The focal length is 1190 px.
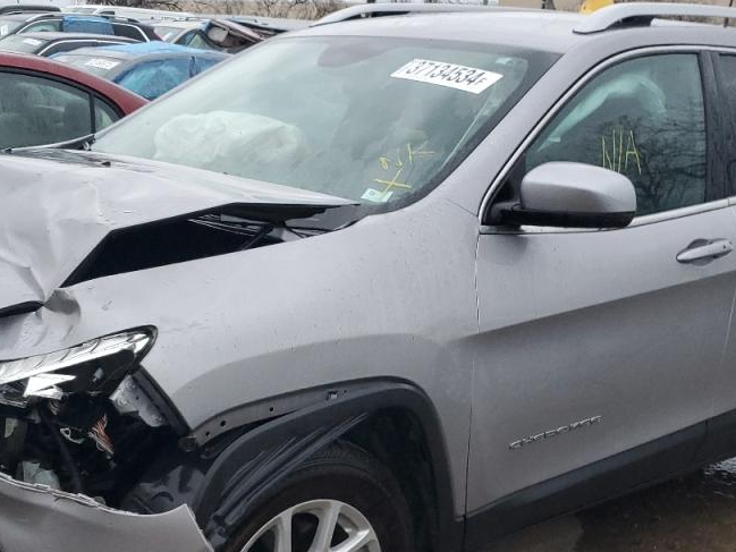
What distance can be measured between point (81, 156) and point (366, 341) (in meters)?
1.33

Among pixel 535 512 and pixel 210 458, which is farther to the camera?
pixel 535 512

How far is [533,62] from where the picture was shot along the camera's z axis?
3507 mm

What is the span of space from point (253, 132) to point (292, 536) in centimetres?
139

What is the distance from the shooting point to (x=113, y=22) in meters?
18.5

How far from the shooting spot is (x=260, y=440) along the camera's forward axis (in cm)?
252

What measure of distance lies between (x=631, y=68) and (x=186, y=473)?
2.05m

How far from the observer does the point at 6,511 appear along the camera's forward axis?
2.24 meters

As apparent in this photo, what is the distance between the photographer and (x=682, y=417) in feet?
12.6

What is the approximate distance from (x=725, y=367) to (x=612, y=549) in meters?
0.84

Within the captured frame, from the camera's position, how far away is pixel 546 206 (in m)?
3.07

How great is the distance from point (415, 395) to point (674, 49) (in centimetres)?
167

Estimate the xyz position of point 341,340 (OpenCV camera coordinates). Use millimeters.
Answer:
(-60, 148, 2710)

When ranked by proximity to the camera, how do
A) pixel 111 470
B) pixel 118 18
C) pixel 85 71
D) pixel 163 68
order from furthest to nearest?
pixel 118 18 > pixel 163 68 > pixel 85 71 > pixel 111 470

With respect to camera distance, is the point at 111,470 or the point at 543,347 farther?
the point at 543,347

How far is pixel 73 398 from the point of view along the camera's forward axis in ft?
7.54

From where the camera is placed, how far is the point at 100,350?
2.33 meters

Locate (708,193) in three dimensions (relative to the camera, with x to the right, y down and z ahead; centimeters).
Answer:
(110, -26, 390)

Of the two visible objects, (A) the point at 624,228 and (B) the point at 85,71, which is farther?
(B) the point at 85,71

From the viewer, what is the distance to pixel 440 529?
3089 millimetres

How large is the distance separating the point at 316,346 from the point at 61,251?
0.59m

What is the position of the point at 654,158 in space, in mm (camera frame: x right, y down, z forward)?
(890, -362, 3762)

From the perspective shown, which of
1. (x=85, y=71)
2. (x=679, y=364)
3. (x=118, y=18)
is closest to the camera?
(x=679, y=364)
